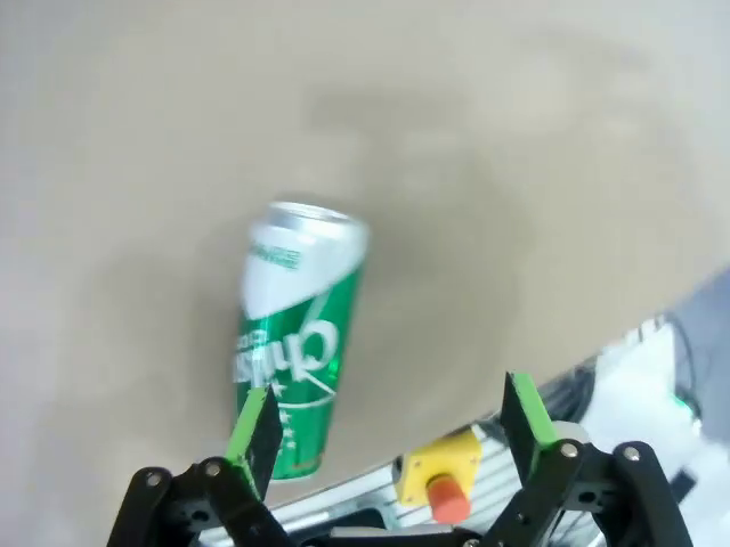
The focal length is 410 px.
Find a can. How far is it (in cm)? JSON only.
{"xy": [305, 259], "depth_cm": 15.9}
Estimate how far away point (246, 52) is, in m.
0.18
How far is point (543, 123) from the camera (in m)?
0.21
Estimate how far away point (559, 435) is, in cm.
10.7
